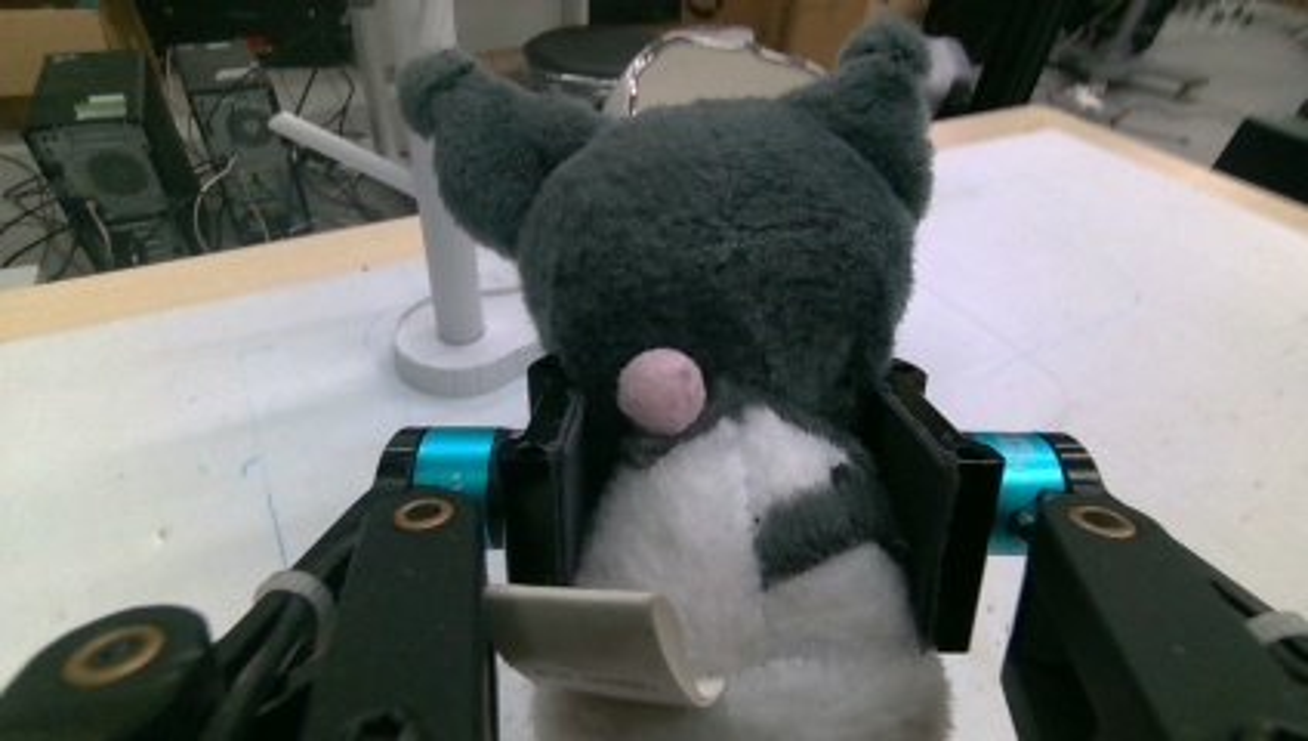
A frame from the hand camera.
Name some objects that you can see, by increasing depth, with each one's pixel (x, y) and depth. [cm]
white stand: [473, 334]; 28.9 cm
black computer tower: [100, 128]; 110.5 cm
black round stool: [584, 63]; 124.5 cm
black computer tower: [232, 100]; 130.2 cm
office chair: [1105, 50]; 315.3 cm

